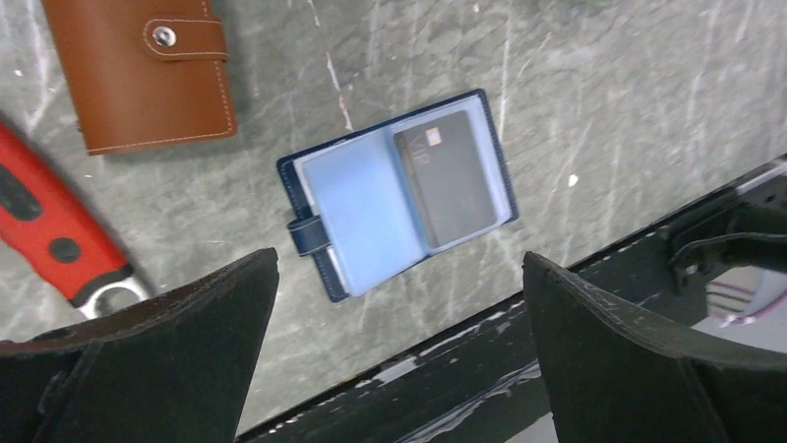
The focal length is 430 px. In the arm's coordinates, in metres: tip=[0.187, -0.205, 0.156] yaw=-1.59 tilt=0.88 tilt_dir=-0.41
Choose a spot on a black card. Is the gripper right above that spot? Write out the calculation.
Black card: pixel (436, 145)
Going straight down, the gripper lands at: (323, 219)
Gap right in the image ≈ 0.077 m
Gap up in the image ≈ 0.047 m
Image right, in the arm's axes = (cos(yaw), sin(yaw)) = (cos(-1.59), sin(-1.59)) = (-0.019, -1.000)
Image up, in the arm's axes = (-sin(yaw), cos(yaw)) = (1.000, -0.019)
Move = gap right * image right + gap up * image up = 0.077 * (-0.019, -1.000) + 0.047 * (1.000, -0.019) = (0.046, -0.078) m
Target = tip + move = (0.187, -0.205) + (0.046, -0.078) = (0.233, -0.283) m
Length of the move = sqrt(0.046^2 + (-0.078)^2) = 0.091 m
Lined up (within 0.02 m)? 0.091 >= 0.02, so no
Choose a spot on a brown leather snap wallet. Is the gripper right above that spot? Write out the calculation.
Brown leather snap wallet: pixel (134, 25)
Going straight down, the gripper lands at: (323, 219)
Gap right in the image ≈ -0.093 m
Gap up in the image ≈ 0.100 m
Image right, in the arm's axes = (cos(yaw), sin(yaw)) = (cos(-1.59), sin(-1.59)) = (-0.019, -1.000)
Image up, in the arm's axes = (-sin(yaw), cos(yaw)) = (1.000, -0.019)
Move = gap right * image right + gap up * image up = -0.093 * (-0.019, -1.000) + 0.100 * (1.000, -0.019) = (0.102, 0.091) m
Target = tip + move = (0.187, -0.205) + (0.102, 0.091) = (0.289, -0.114) m
Length of the move = sqrt(0.102^2 + 0.091^2) = 0.137 m
Lined up (within 0.02 m)? 0.137 >= 0.02, so no
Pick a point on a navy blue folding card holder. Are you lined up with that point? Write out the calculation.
Navy blue folding card holder: pixel (400, 189)
Going straight down, the gripper lands at: (323, 219)
Gap right in the image ≈ 0.054 m
Gap up in the image ≈ 0.018 m
Image right, in the arm's axes = (cos(yaw), sin(yaw)) = (cos(-1.59), sin(-1.59)) = (-0.019, -1.000)
Image up, in the arm's axes = (-sin(yaw), cos(yaw)) = (1.000, -0.019)
Move = gap right * image right + gap up * image up = 0.054 * (-0.019, -1.000) + 0.018 * (1.000, -0.019) = (0.017, -0.054) m
Target = tip + move = (0.187, -0.205) + (0.017, -0.054) = (0.204, -0.259) m
Length of the move = sqrt(0.017^2 + (-0.054)^2) = 0.057 m
Lined up (within 0.02 m)? 0.057 >= 0.02, so no
